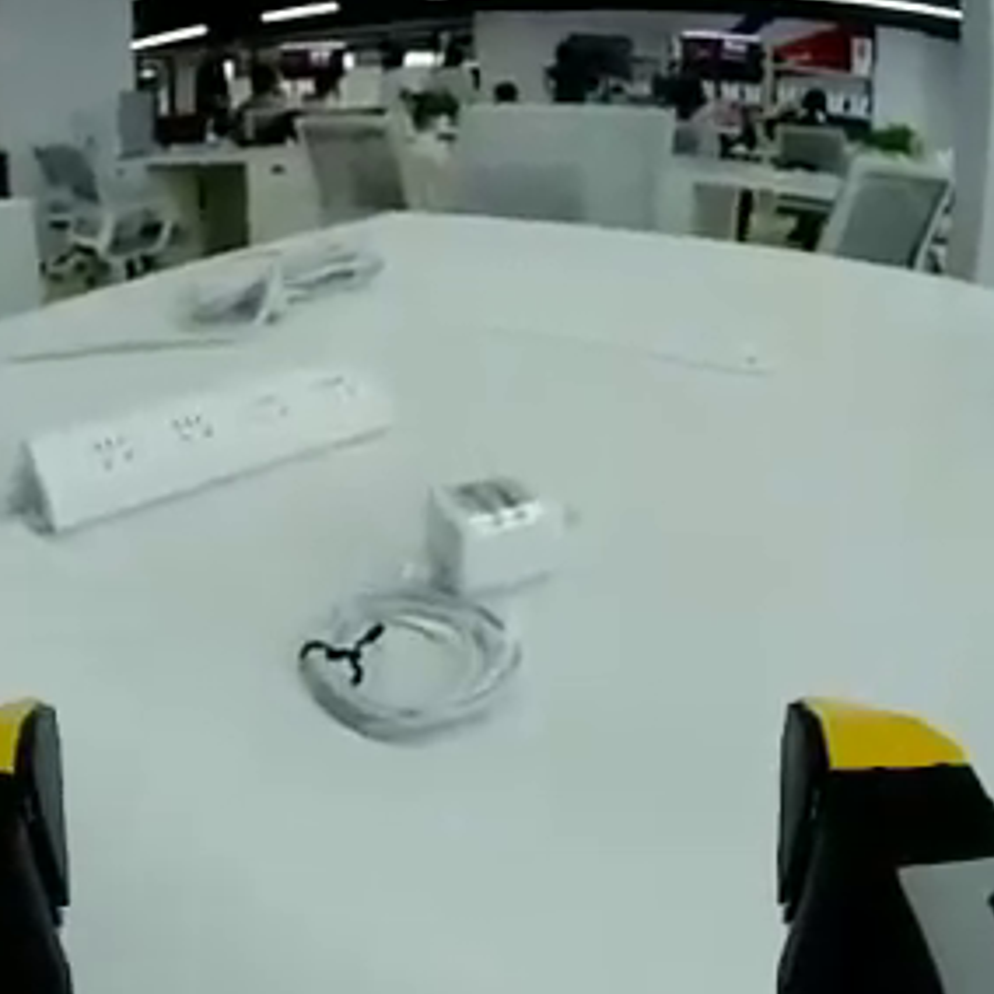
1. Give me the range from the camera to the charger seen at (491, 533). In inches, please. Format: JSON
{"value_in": 11.1}
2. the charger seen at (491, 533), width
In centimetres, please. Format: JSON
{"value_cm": 5.4}
